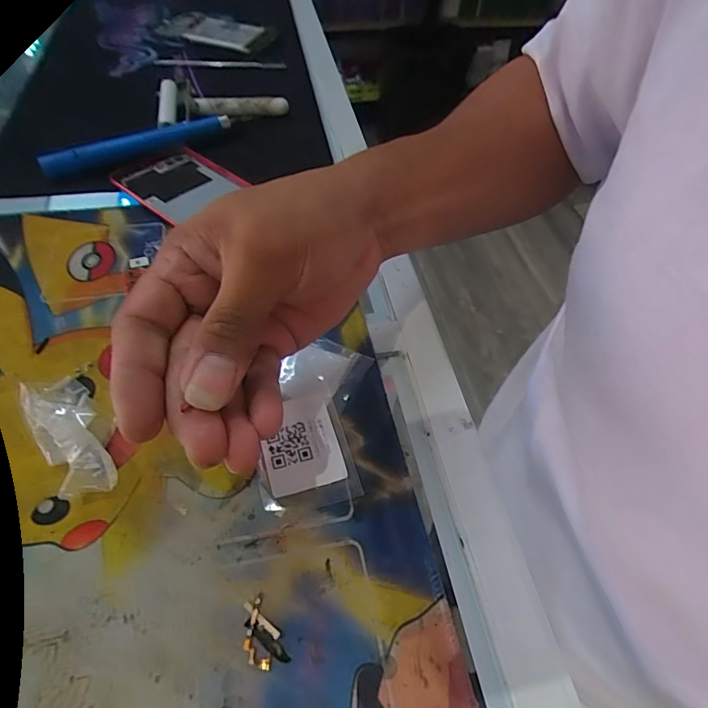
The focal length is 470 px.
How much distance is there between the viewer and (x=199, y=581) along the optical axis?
8.33 inches

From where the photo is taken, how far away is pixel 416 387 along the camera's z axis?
28.7 cm

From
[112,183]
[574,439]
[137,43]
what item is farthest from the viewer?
[137,43]

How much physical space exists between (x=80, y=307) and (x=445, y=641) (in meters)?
0.285

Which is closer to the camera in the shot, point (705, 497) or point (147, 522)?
point (705, 497)

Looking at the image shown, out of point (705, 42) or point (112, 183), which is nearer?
point (705, 42)

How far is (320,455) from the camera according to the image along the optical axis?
0.814ft

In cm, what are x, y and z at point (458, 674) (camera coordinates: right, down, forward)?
(4.4, 13.4, 19.6)

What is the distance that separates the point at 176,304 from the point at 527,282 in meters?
1.711

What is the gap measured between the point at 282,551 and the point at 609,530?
0.149 meters

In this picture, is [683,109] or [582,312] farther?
[582,312]

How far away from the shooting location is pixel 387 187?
0.786 ft

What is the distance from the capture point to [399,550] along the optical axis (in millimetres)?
225

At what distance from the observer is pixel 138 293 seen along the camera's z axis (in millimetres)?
183

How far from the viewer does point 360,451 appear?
255 mm

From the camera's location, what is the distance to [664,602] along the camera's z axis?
0.610 ft

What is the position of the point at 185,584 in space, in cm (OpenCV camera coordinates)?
(-7.6, 10.4, 21.1)

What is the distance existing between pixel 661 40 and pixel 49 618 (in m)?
0.346

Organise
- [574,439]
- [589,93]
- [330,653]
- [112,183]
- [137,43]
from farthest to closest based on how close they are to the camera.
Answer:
[137,43], [112,183], [589,93], [574,439], [330,653]

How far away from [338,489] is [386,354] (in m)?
0.098

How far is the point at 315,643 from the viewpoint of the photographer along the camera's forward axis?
20.0 cm

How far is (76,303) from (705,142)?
1.097ft

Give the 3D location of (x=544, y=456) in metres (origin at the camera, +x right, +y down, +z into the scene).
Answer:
(0.105, 0.056, 0.259)
